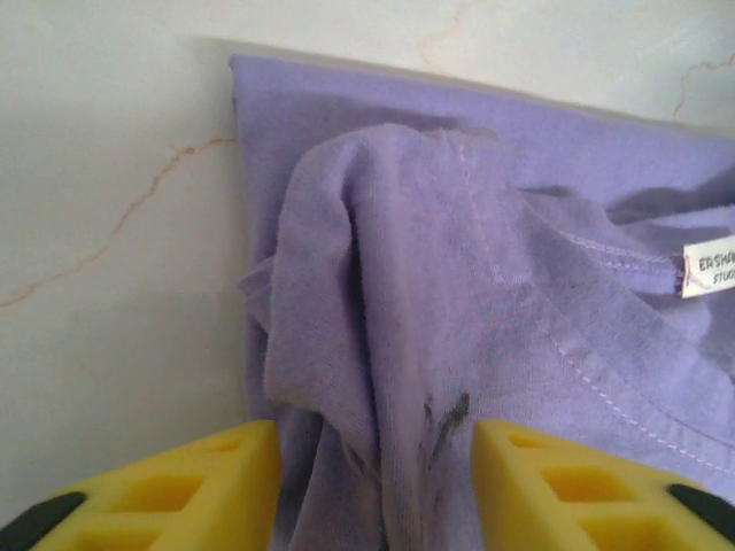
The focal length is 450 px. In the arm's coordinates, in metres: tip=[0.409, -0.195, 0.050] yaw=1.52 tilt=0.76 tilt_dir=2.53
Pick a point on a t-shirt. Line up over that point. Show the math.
T-shirt: pixel (379, 344)
Where the gripper would land: (375, 442)
Offset right in the picture ~ -0.003 m
Offset up in the picture ~ 0.020 m
Picture right, in the arm's axes = (cos(yaw), sin(yaw)) = (cos(1.52), sin(1.52)) = (0.051, 0.999)
Picture up, in the arm's axes = (-sin(yaw), cos(yaw)) = (-0.999, 0.051)
Move = offset right * picture right + offset up * picture up = -0.003 * (0.051, 0.999) + 0.020 * (-0.999, 0.051) = (-0.020, -0.002) m
New position = tip + move = (0.409, -0.195) + (-0.020, -0.002) = (0.389, -0.197) m
Distance to move = sqrt((-0.020)**2 + (-0.002)**2) = 0.02010 m
Lined up before the move (within 0.02 m)? 0.02010 >= 0.02, so no
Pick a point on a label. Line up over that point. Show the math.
Label: pixel (709, 265)
Where the gripper would land: (375, 442)
Offset right in the picture ~ 0.134 m
Offset up in the picture ~ 0.048 m
Picture right, in the arm's axes = (cos(yaw), sin(yaw)) = (cos(1.52), sin(1.52)) = (0.051, 0.999)
Picture up, in the arm's axes = (-sin(yaw), cos(yaw)) = (-0.999, 0.051)
Move = offset right * picture right + offset up * picture up = 0.134 * (0.051, 0.999) + 0.048 * (-0.999, 0.051) = (-0.041, 0.136) m
New position = tip + move = (0.409, -0.195) + (-0.041, 0.136) = (0.368, -0.059) m
Distance to move = sqrt((-0.041)**2 + 0.136**2) = 0.142 m
Lined up before the move (within 0.02 m)? 0.142 >= 0.02, so no
